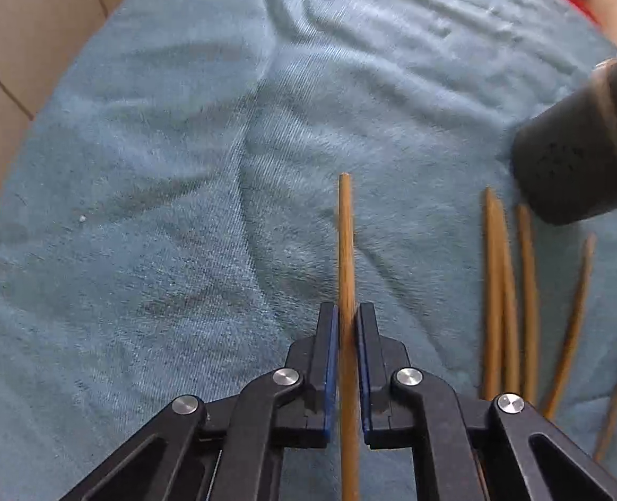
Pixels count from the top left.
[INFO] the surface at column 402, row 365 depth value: 87 mm
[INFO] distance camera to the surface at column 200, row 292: 137 mm
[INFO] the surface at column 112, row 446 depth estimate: 116 mm
